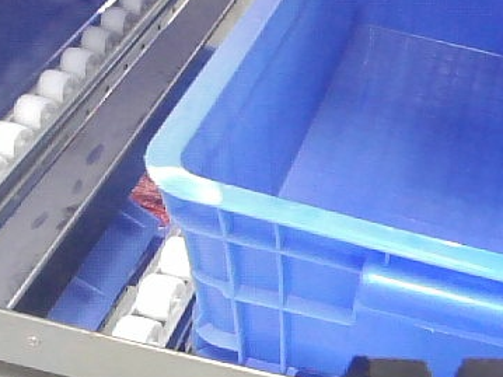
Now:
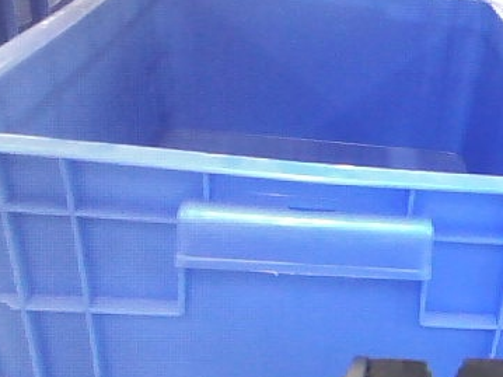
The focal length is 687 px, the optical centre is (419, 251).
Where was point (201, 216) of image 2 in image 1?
[379, 282]
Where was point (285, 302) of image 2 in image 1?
[437, 336]
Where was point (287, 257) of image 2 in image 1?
[445, 319]
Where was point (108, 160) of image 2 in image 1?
[312, 229]
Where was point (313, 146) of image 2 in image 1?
[492, 62]
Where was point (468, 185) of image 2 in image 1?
out of view
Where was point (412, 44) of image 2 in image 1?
out of view
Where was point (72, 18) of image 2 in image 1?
out of view
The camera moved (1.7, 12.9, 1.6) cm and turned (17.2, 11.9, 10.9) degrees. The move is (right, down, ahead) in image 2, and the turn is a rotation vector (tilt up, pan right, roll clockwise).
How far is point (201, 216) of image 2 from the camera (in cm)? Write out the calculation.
In image 1: (379, 282)
Lens distortion: small
Corrected for the turn = (379, 282) rotated by (-17.2, -11.9, -10.9) degrees = (253, 525)
Disparity in y = 525 - 216 = 309 px
Pixels from centre = 525 - 251 = 274 px
Depth = (focal length * move down - pixels from centre * move ahead) / disparity = (687 * 12.9 - 274 * 1.6) / 309 = (8862.3 - 438.4) / 309 = 8423.9 / 309 = 27.3 cm
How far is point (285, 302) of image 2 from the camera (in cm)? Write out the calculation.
In image 1: (437, 336)
Lens distortion: small
Corrected for the turn = (437, 336) rotated by (-17.2, -11.9, -10.9) degrees = (327, 572)
Disparity in y = 572 - 302 = 270 px
Pixels from centre = 572 - 251 = 321 px
Depth = (focal length * move down - pixels from centre * move ahead) / disparity = (687 * 12.9 - 321 * 1.6) / 270 = (8862.3 - 513.6) / 270 = 8348.7 / 270 = 30.9 cm
